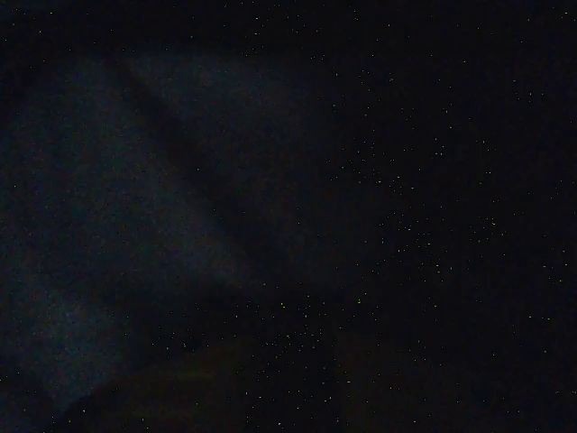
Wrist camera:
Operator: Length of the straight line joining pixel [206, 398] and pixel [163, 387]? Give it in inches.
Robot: 0.5 inches
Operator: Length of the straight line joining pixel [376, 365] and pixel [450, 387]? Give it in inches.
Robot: 0.6 inches
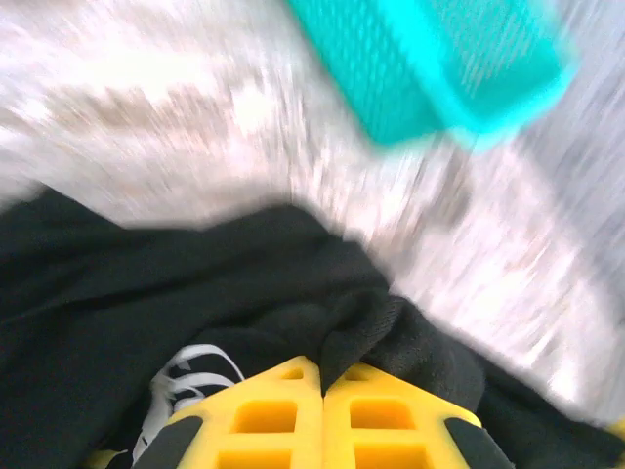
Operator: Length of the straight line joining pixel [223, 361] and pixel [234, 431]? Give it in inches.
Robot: 5.4 inches
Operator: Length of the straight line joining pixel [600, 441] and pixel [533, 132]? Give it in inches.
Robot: 18.8 inches
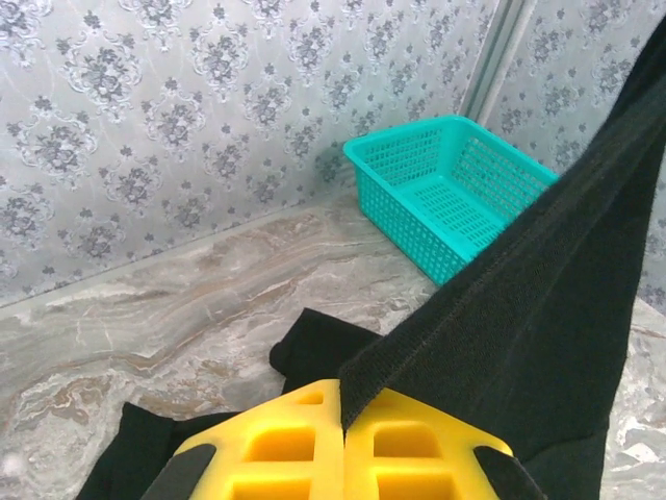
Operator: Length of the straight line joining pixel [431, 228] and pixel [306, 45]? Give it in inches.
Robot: 10.4 inches
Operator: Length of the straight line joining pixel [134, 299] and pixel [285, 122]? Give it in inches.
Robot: 11.4 inches
